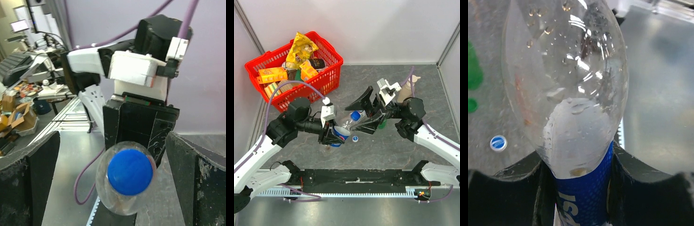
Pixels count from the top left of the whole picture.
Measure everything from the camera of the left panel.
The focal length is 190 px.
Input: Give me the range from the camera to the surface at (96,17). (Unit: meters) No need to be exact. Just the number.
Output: 0.67
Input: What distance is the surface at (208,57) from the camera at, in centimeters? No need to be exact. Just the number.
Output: 63
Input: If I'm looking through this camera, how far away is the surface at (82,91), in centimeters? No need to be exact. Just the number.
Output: 53
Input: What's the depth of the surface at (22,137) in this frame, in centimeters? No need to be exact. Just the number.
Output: 261
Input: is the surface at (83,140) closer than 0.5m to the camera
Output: no
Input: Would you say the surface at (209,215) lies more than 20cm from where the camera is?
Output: no
